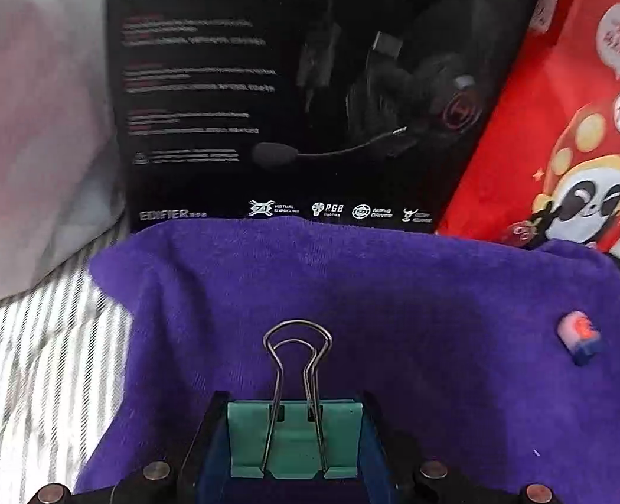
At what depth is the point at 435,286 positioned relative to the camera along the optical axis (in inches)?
7.94

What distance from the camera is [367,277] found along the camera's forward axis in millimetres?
190

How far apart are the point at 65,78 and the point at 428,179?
208 mm

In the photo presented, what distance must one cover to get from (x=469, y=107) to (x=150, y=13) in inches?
6.72

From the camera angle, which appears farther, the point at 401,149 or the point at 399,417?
the point at 401,149

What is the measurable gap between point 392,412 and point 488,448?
5.6cm

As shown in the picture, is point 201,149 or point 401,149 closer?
point 201,149

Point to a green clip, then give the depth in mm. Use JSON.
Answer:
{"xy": [293, 442], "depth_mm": 100}

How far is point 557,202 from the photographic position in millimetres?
219

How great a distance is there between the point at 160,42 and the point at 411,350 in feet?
0.63

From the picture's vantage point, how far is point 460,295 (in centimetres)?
20.6

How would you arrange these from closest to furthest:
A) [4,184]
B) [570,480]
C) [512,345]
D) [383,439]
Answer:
[383,439] → [4,184] → [570,480] → [512,345]

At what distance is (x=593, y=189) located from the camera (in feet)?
0.70

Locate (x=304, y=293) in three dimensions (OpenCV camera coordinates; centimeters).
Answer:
(-0.3, 2.1, 18.1)

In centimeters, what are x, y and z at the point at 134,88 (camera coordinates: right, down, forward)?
(-8.0, -8.0, 14.4)

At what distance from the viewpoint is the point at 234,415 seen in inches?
3.91

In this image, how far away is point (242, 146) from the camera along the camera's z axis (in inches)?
7.13

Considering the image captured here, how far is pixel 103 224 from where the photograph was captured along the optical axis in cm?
19.6
